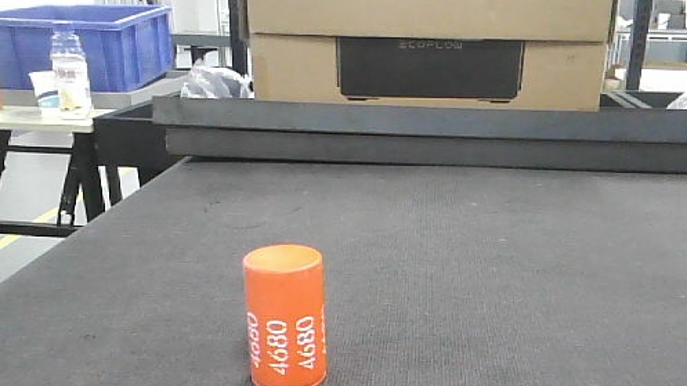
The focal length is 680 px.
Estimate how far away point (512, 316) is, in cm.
50.8
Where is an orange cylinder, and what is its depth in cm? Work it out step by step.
Pixel: (284, 320)
Edge pixels: (246, 322), (325, 316)
Size in the image = √((325 − 246)² + (322 − 316)²) = 79 px
Actual size ≈ 4.5 cm
Distance from the camera = focal length × actual size / size in the image = 680 × 4.5 / 79 = 38.7 cm
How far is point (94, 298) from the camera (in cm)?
53.6
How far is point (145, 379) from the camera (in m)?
0.420
